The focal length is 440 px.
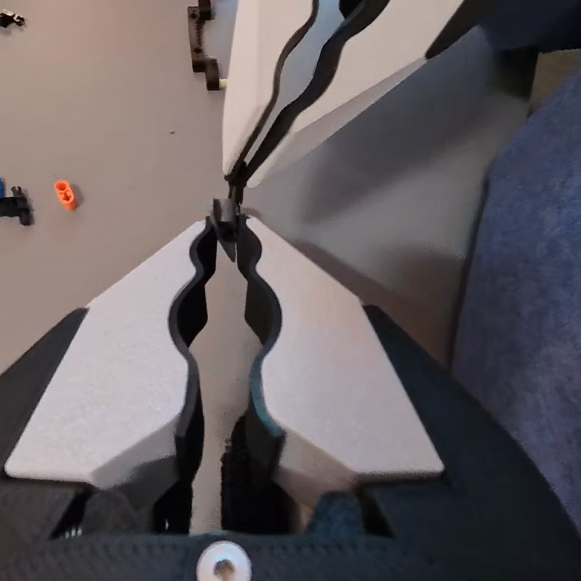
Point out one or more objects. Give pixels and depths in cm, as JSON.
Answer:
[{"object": "black beam", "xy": [195, 41], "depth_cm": 27.3}, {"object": "orange connector", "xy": [66, 195], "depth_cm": 22.3}, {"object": "small dark grey connector", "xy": [225, 213], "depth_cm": 13.1}]

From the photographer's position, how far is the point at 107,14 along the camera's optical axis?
10.94 inches

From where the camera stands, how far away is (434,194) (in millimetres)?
279

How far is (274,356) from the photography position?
0.274ft

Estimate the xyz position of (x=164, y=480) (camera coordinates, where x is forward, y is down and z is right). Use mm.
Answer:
(72, 31, -21)

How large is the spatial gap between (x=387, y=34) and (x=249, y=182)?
5.7cm

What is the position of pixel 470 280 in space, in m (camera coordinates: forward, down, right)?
(0.246, -0.007, 0.090)

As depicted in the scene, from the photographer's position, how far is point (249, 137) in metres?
0.13

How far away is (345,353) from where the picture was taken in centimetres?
8.6

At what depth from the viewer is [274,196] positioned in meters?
0.26

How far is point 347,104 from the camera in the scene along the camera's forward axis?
0.432 ft

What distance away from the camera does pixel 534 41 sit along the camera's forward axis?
29.1 centimetres
